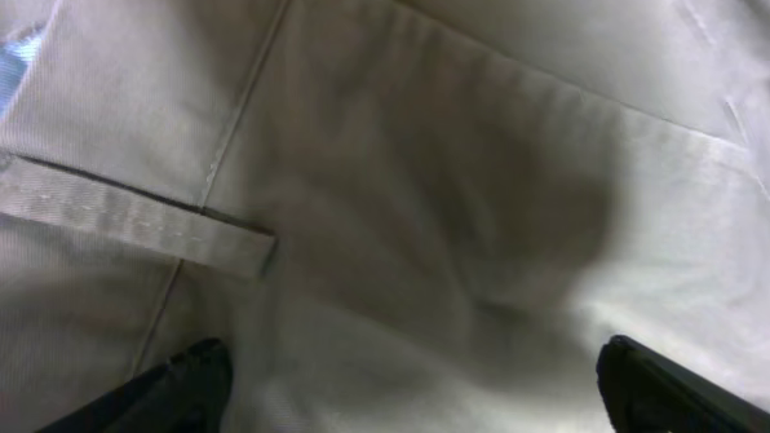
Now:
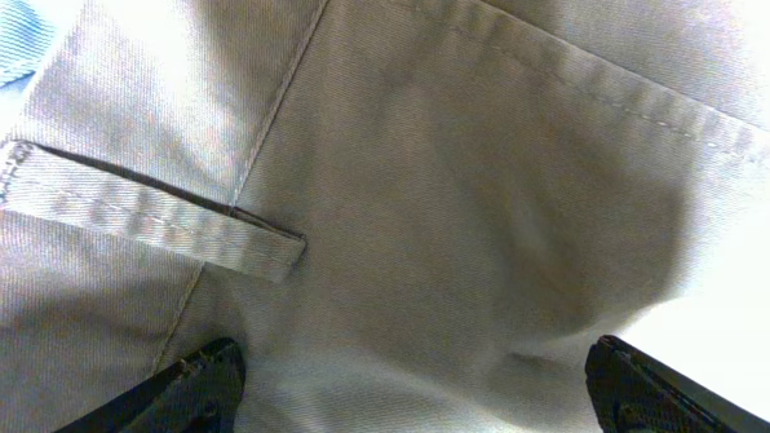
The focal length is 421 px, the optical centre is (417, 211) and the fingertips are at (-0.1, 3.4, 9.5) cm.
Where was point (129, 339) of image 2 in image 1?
[109, 339]
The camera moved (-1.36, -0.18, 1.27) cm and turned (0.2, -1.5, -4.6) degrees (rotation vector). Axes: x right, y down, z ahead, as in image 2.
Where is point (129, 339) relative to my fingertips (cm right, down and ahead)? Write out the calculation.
In image 1: (109, 339)
Lens distortion: small
With the camera's turn undone = (109, 339) rotated by (-0.2, 1.5, 4.6) degrees = (116, 314)
Disparity in y = 314 - 339 = -25 px
Pixels from centre = 314 - 211 = 103 px
Depth = (focal length · move down - pixels from centre · move ahead) / disparity = (421 · (-0.18) - 103 · 1.27) / (-25) = (-75.78 - 130.81) / (-25) = -206.59 / (-25) = 8.3 cm
Right of the camera = (x - centre x) · depth / focal length = (129 - 417) · 8.3 / 421 = -5.7 cm
Down from the camera = (y - centre y) · depth / focal length = (339 - 211) · 8.3 / 421 = 2.5 cm
Offset = (right, down, depth) - fingertips = (-5.7, 2.5, 8.3) - (-0.1, 3.4, 9.5) = (-5.6, -0.9, -1.2) cm
Is that point where the fingertips would close? no
